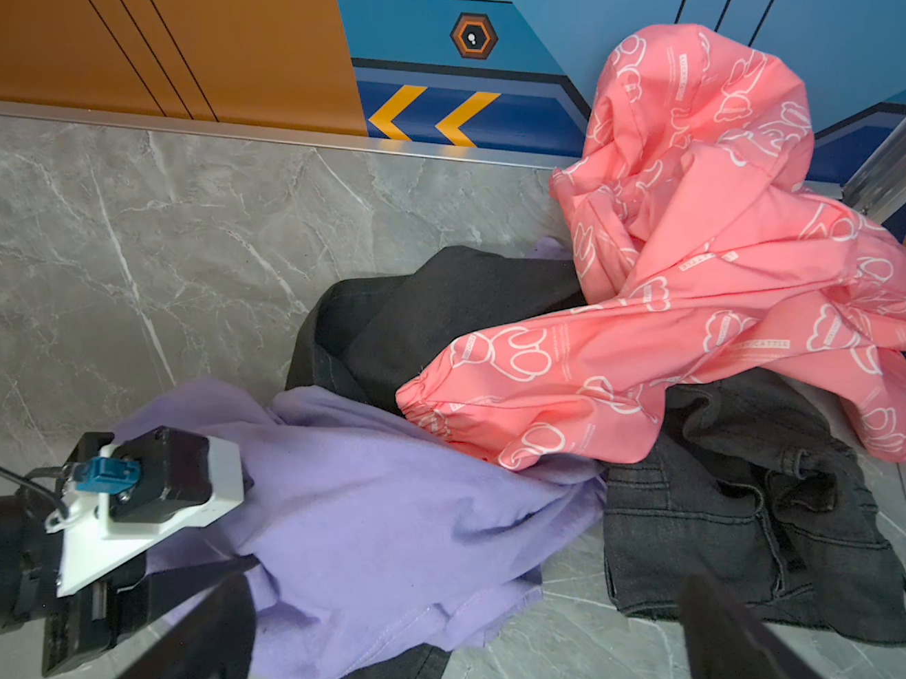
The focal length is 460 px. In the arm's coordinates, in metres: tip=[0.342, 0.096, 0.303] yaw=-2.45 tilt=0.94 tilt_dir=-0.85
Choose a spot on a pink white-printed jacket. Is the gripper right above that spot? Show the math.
Pink white-printed jacket: at (715, 255)
Spot straight below the gripper: (474, 590)
Gap right in the image ~ 0.148 m
Gap up in the image ~ 0.166 m
Image right, in the arm's axes = (cos(yaw), sin(yaw)) = (cos(-2.45), sin(-2.45)) = (-0.770, -0.638)
Image up, in the arm's axes = (-sin(yaw), cos(yaw)) = (0.638, -0.770)
Move = gap right * image right + gap up * image up = 0.148 * (-0.770, -0.638) + 0.166 * (0.638, -0.770) = (-0.008, -0.222) m
New position = tip + move = (0.342, 0.096) + (-0.008, -0.222) = (0.334, -0.126) m
Distance to move = sqrt((-0.008)**2 + (-0.222)**2) = 0.222 m
Lined up (within 0.02 m)? 0.222 >= 0.02, so no
